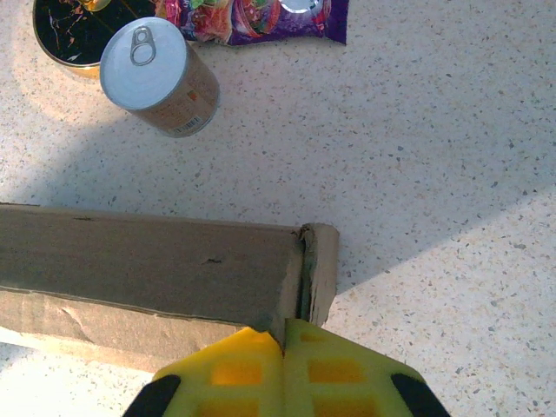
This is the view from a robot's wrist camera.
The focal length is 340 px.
Based on this wrist cam shot, is the tin can at (157, 78) left of where the TCP is now? Yes or no?
yes
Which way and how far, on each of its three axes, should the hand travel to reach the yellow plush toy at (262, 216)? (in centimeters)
no yellow plush toy visible
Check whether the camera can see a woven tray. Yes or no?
no
